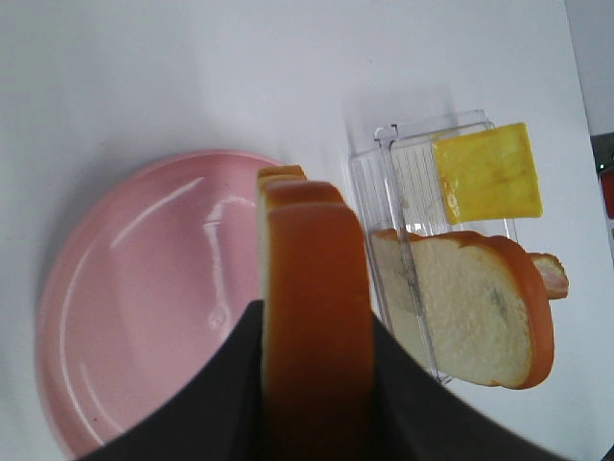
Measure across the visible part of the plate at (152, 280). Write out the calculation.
True size: about 17.7 cm
Edges: (45, 408), (259, 155)
Apparent size = sqrt((259 - 45)^2 + (408 - 155)^2) = 331 px
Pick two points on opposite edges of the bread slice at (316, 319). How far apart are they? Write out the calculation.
True size: about 1.8 cm
Edges: (263, 320), (371, 318)
Apparent size = sqrt((371 - 263)^2 + (320 - 318)^2) = 108 px
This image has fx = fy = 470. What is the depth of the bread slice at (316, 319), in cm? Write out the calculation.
Depth = focal length * true size / apparent size = 470 * 1.8 / 108 = 7.8 cm
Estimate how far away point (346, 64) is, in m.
0.39
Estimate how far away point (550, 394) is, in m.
0.52
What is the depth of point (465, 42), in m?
0.48
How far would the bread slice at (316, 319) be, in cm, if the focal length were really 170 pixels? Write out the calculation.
Depth = focal length * true size / apparent size = 170 * 1.8 / 108 = 2.8 cm
